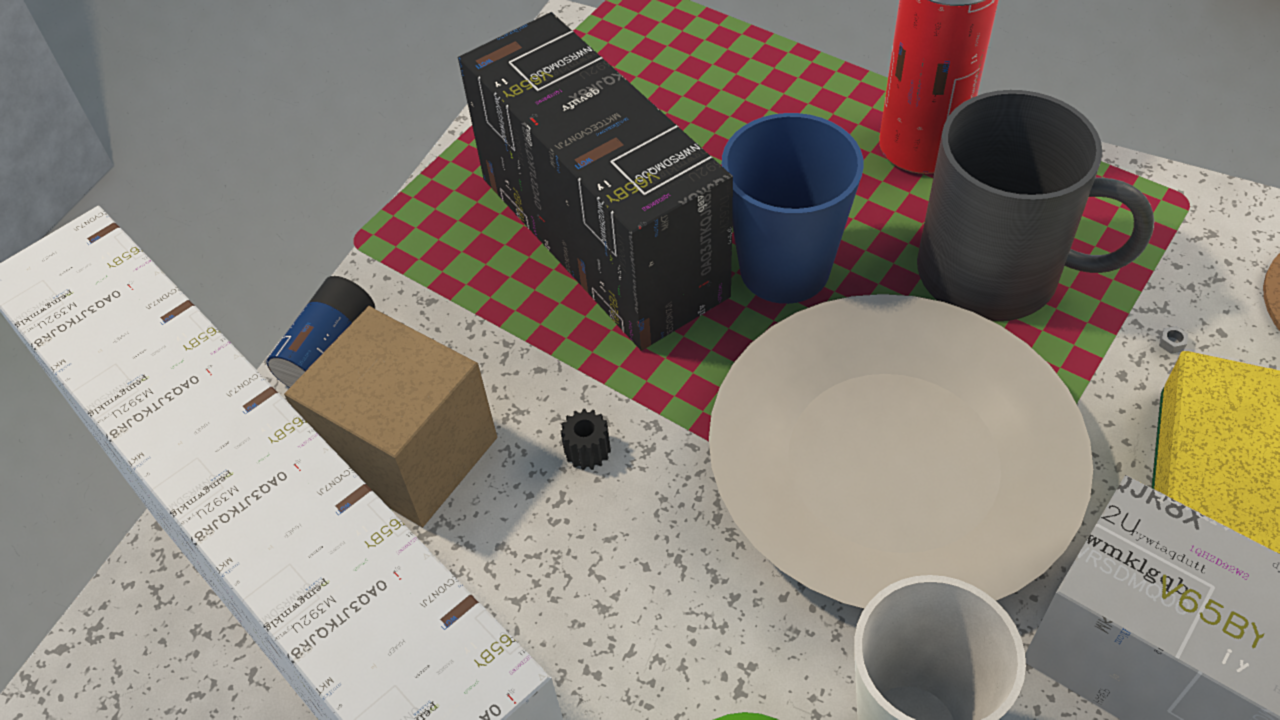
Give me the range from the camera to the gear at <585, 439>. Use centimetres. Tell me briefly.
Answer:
Approximately 63.3cm.
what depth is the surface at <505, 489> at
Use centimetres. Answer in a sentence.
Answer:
That's 64.3cm.
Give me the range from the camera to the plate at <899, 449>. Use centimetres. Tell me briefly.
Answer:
Somewhere near 64.1cm.
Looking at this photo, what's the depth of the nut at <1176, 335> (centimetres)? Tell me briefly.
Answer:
Approximately 67.7cm.
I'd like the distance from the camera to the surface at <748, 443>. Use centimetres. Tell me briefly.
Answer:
About 63.7cm from the camera.
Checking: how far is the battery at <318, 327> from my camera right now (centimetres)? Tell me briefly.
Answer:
Approximately 67.2cm.
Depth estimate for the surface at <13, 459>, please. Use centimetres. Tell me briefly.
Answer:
180.2cm.
